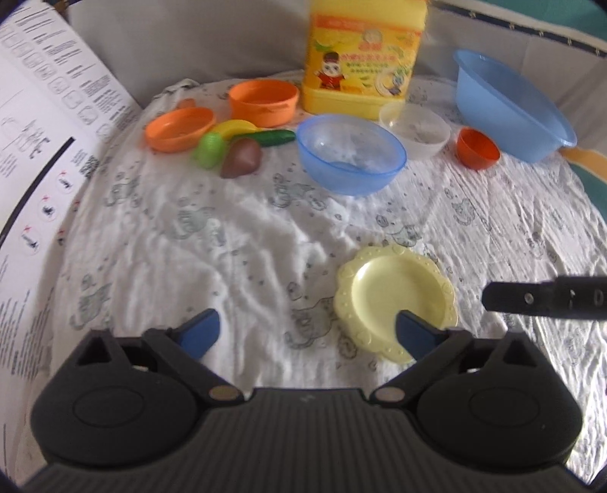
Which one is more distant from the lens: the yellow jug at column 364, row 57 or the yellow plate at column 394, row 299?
the yellow jug
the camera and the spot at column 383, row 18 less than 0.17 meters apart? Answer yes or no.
no
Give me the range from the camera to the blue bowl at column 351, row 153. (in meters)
0.314 meters
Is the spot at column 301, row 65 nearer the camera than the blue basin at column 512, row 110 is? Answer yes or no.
no
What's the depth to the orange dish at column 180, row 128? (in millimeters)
322 millimeters
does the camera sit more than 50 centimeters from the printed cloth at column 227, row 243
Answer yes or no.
no
